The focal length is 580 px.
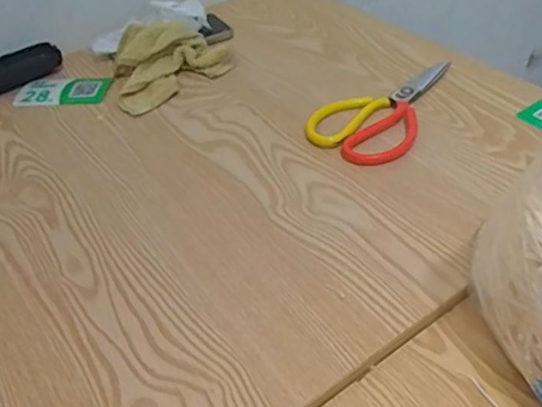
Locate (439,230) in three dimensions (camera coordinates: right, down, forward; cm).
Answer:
(14.1, 2.3, 48.4)

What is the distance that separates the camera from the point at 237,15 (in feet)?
2.79

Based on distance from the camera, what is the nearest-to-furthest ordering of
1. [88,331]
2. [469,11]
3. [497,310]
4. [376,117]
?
[497,310] → [88,331] → [376,117] → [469,11]

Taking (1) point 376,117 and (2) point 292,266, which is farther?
(1) point 376,117

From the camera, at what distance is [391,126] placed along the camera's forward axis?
1.954 ft

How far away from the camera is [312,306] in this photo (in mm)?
436

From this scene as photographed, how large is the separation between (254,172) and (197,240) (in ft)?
0.34

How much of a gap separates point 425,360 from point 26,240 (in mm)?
348

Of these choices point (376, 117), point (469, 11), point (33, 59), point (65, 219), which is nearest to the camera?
point (65, 219)

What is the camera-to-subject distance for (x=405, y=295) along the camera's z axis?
0.44 m

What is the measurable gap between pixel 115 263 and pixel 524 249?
0.32 m

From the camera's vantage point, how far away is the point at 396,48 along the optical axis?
0.75m

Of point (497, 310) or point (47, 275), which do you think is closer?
point (497, 310)

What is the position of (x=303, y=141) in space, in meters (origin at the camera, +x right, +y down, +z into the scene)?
(0.033, -0.064, 0.596)

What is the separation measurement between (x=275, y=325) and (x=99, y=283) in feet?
0.49

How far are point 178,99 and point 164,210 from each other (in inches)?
7.57

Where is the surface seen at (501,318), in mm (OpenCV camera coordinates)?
(150, 74, 377)

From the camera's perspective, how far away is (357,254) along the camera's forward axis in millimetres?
472

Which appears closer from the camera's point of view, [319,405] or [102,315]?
[319,405]

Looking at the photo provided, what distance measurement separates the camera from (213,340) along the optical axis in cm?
42.3

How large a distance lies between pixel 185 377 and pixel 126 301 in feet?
0.29

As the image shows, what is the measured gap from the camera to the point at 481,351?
0.41 meters

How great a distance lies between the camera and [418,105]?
2.038ft
